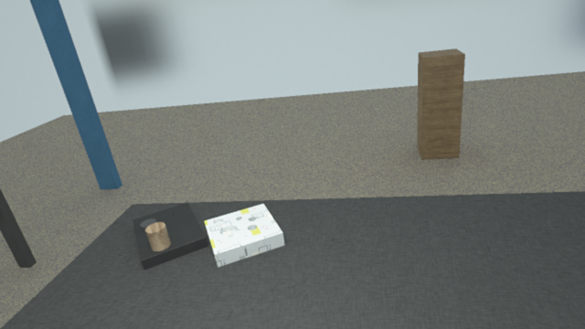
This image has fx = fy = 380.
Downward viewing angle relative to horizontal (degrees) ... 24
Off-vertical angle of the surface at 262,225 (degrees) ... 90
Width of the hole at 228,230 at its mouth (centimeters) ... 3.8
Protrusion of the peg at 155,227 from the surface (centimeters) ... 4.5
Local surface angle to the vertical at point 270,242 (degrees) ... 1
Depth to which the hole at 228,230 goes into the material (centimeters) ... 1.0
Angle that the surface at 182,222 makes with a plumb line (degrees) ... 90
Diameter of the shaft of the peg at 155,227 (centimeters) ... 3.9
